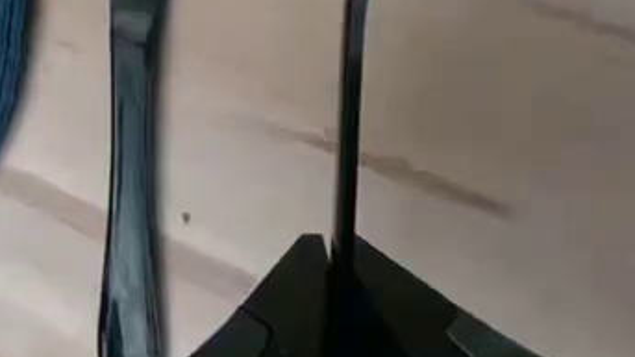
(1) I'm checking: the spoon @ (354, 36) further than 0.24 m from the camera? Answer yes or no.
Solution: no
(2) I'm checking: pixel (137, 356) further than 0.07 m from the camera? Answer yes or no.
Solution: yes
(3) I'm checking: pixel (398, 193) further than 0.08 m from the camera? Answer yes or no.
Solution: yes
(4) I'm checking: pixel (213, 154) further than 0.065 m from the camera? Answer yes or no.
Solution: yes
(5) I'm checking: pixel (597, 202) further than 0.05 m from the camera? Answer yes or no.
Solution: yes
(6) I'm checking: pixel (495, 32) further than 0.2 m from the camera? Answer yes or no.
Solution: no
